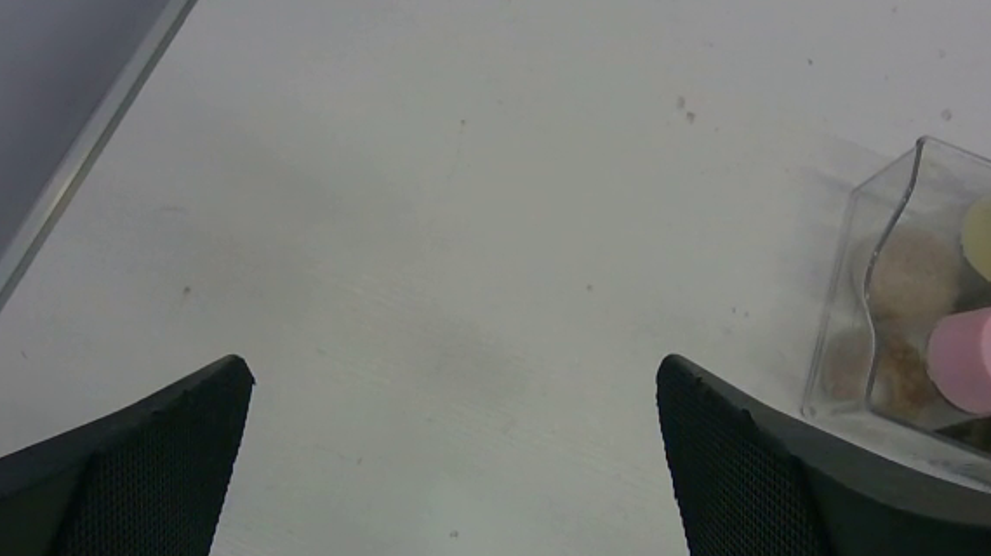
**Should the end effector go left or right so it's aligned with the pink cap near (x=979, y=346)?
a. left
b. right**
b

